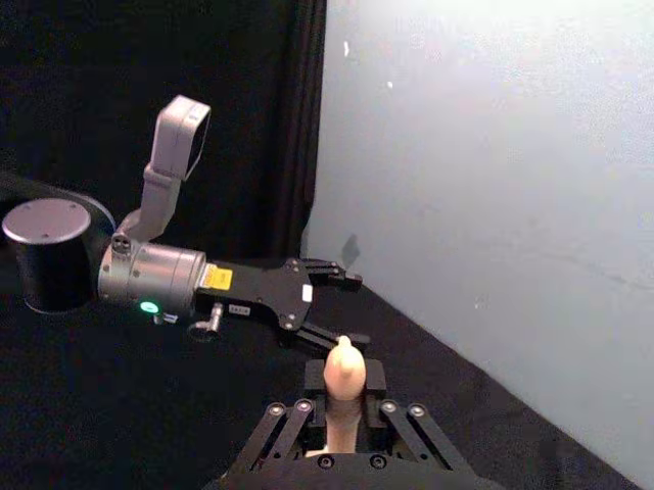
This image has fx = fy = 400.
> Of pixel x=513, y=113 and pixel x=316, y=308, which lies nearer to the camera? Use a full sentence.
Checking pixel x=513, y=113 against pixel x=316, y=308, the one with less depth is pixel x=513, y=113.
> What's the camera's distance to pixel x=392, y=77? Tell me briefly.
The photo places pixel x=392, y=77 at a depth of 70.3 centimeters.
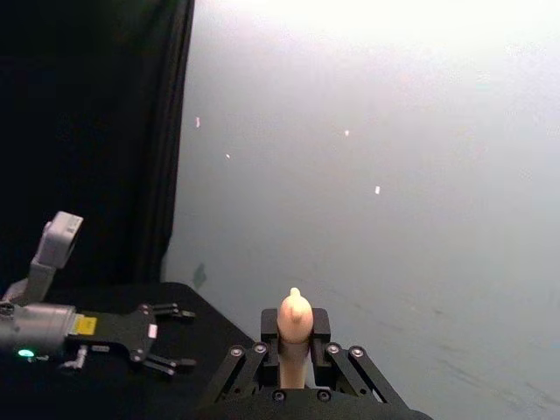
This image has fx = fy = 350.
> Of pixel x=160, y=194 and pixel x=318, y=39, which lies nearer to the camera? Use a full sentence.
Checking pixel x=160, y=194 against pixel x=318, y=39, the one with less depth is pixel x=318, y=39.
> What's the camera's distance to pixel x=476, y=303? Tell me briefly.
The photo places pixel x=476, y=303 at a depth of 41.0 centimeters.
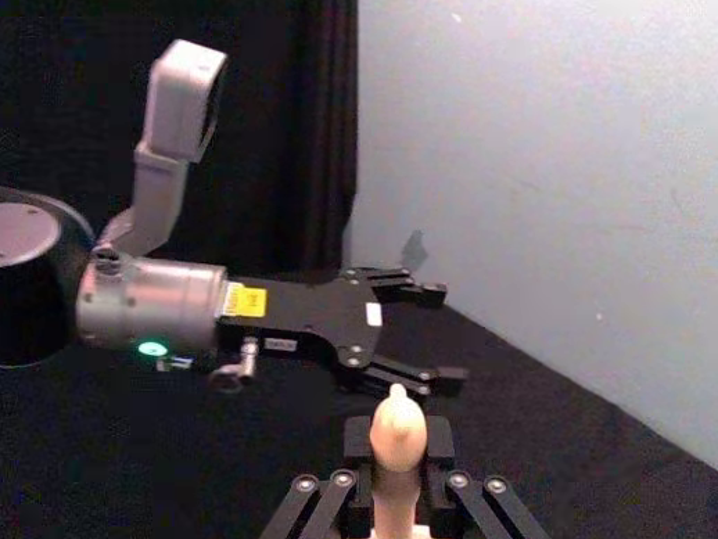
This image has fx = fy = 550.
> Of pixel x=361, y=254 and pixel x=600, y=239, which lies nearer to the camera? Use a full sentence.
Checking pixel x=361, y=254 against pixel x=600, y=239, the one with less depth is pixel x=600, y=239.
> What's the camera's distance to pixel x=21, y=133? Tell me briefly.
The photo places pixel x=21, y=133 at a depth of 80.2 centimeters.
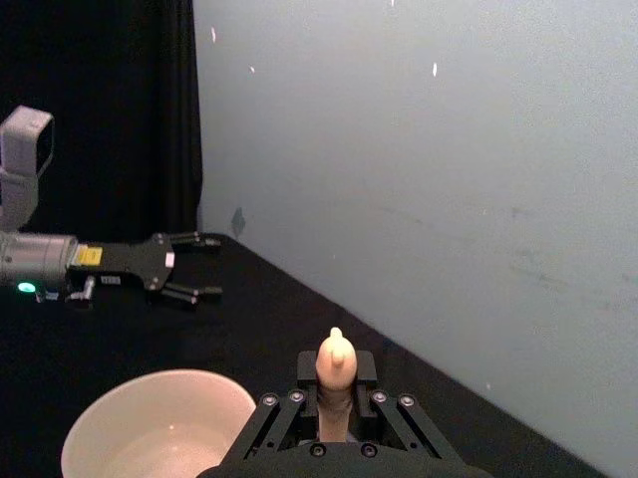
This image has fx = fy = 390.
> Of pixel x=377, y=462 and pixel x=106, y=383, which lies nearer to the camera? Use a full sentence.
Checking pixel x=377, y=462 against pixel x=106, y=383, the one with less depth is pixel x=377, y=462.
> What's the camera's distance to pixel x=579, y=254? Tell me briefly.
The photo places pixel x=579, y=254 at a depth of 36.2 centimeters.
